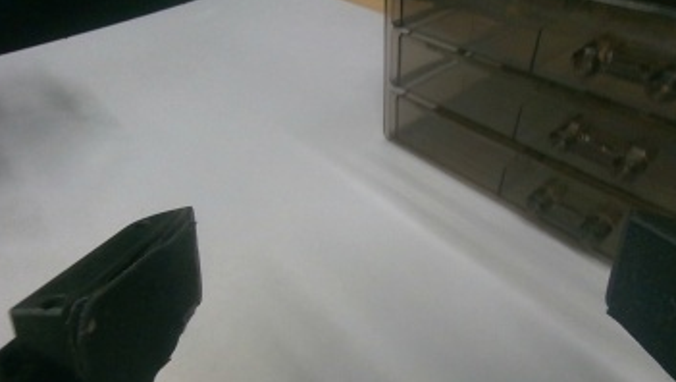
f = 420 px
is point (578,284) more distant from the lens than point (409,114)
no
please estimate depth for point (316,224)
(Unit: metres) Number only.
0.213
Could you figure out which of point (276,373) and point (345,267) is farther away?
point (345,267)
